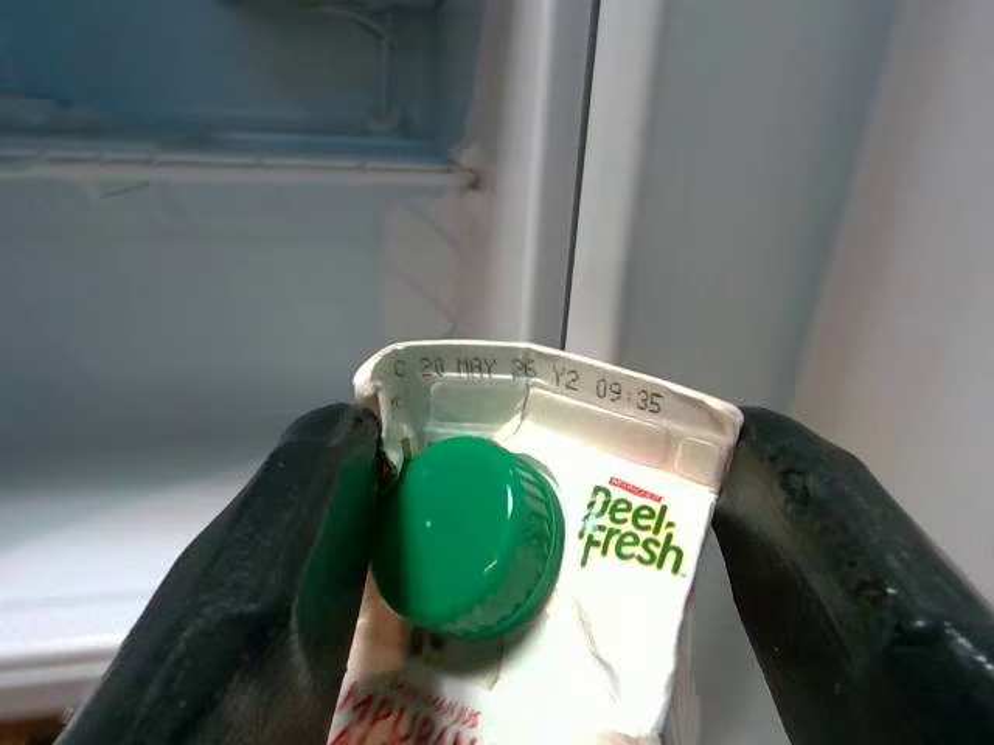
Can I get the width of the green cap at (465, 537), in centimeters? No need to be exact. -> About 3 centimeters
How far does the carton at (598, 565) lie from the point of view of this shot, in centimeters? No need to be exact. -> About 9 centimeters
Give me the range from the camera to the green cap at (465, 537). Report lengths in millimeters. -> About 85 millimeters
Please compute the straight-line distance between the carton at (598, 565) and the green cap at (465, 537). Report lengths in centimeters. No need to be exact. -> About 2 centimeters
